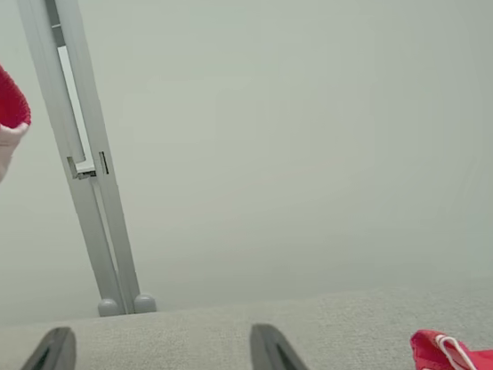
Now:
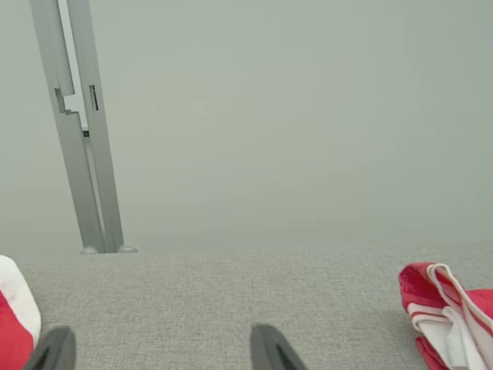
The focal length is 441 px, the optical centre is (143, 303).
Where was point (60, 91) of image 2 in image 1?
[71, 159]
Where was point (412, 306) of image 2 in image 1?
out of view
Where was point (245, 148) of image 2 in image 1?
[250, 198]
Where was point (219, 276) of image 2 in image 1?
[238, 340]
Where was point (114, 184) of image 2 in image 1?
[128, 240]
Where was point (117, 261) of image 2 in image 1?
[140, 328]
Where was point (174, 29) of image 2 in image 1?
[175, 97]
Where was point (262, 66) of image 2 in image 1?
[261, 123]
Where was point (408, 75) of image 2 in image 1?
[401, 120]
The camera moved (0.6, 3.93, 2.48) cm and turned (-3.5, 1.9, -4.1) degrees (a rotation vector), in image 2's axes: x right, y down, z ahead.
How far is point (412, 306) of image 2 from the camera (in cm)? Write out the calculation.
In image 1: out of view, so can't triangulate
Depth ~ 27.8 cm
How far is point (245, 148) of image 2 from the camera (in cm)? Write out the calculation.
In image 1: (250, 198)
Lens distortion: small
Without the rotation = (250, 198) rotated by (3.5, -1.9, 4.1) degrees = (244, 178)
Disparity in y = 178 - 148 = 30 px
Pixels from centre = 178 - 303 = -125 px
Depth = (focal length * move down - pixels from centre * move ahead) / disparity = (441 * 3.93 - (-125) * 2.48) / 30 = (1733.13 - (-310)) / 30 = 2043.13 / 30 = 68.1 cm
